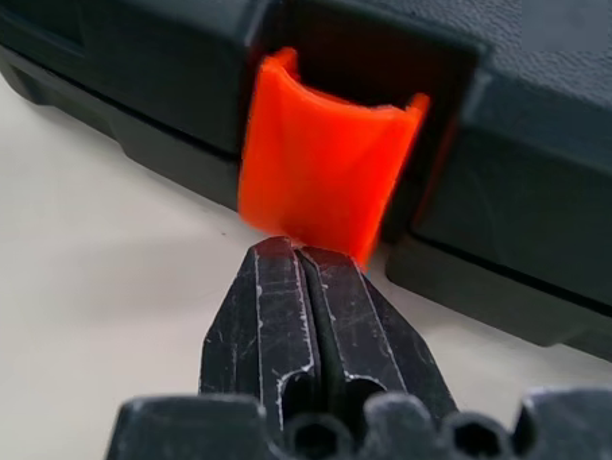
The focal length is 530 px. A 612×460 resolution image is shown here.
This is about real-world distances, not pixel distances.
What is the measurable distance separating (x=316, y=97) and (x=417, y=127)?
1.8cm

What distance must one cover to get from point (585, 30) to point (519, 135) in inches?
0.80

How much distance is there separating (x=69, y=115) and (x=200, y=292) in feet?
0.234

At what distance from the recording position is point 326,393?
64 mm

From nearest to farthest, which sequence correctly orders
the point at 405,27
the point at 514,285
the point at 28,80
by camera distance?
the point at 405,27, the point at 514,285, the point at 28,80

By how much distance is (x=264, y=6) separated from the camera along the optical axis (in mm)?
85

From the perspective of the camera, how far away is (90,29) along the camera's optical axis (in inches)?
3.96

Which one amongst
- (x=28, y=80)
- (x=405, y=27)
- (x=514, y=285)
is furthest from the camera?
(x=28, y=80)

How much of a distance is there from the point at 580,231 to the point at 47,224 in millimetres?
118

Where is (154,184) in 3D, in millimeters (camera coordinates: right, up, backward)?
(-41, 12, -142)

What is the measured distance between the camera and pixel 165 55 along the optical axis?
9.6 centimetres

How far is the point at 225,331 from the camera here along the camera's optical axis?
7.0 centimetres

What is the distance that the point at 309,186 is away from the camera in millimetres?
90

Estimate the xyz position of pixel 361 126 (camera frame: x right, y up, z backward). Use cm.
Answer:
(0.8, 1.5, -8.1)

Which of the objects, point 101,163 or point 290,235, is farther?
point 101,163

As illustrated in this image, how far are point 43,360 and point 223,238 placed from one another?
0.051m

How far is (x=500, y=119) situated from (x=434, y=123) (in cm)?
1.3

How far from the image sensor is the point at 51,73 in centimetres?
12.0

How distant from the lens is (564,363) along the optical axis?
12.1 cm

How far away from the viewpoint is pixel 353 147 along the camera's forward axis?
8.4 cm

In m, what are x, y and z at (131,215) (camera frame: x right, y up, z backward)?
(-0.045, 0.004, -0.136)

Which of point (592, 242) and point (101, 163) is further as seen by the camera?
point (101, 163)
